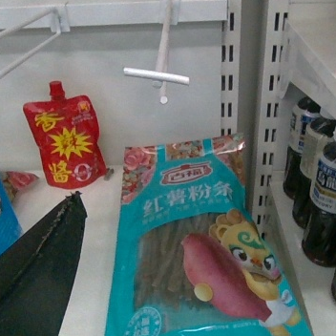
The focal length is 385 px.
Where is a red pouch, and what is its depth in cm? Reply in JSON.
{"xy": [65, 137], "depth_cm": 56.7}
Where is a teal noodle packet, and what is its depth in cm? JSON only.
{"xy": [206, 260], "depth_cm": 41.6}
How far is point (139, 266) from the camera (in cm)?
43.9
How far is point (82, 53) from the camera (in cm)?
55.5
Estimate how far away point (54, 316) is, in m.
0.083
